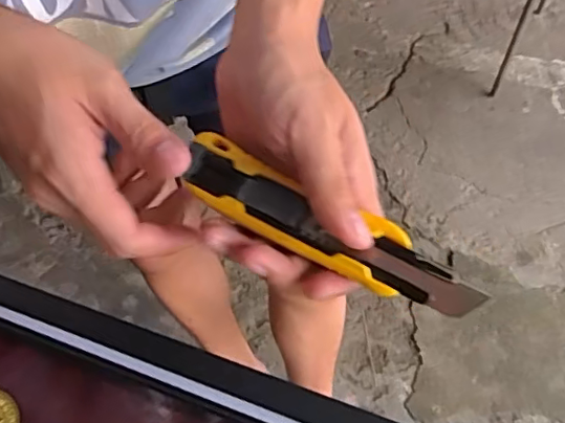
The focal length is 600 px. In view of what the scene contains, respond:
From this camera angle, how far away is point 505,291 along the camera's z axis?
1221 millimetres

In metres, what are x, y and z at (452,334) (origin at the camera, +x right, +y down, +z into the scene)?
(0.329, 0.238, 1.158)

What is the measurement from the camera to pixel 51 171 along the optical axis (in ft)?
0.911

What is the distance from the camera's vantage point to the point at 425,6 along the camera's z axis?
1765 millimetres

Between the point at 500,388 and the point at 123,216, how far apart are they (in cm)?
95.9

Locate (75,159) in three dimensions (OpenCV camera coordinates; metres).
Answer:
(-0.094, -0.024, 0.279)

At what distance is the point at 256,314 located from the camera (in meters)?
1.205

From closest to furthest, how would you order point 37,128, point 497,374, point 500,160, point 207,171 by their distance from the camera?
point 37,128
point 207,171
point 497,374
point 500,160

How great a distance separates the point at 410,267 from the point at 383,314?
958 mm

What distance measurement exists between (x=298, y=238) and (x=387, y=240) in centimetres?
4.2

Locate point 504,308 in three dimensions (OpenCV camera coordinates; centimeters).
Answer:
(44.7, 19.4, 119.7)

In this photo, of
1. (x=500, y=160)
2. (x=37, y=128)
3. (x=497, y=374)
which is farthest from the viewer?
(x=500, y=160)

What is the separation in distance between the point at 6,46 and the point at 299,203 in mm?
153

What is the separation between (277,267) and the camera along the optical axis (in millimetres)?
281

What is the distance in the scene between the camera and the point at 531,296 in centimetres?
119.9

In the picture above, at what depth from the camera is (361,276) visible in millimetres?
274

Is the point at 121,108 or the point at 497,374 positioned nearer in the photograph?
the point at 121,108

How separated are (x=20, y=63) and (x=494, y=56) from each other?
1539 millimetres

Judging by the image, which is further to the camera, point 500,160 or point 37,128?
point 500,160

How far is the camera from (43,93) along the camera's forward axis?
275mm

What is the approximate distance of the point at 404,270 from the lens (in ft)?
0.893

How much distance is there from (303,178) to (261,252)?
0.039 meters
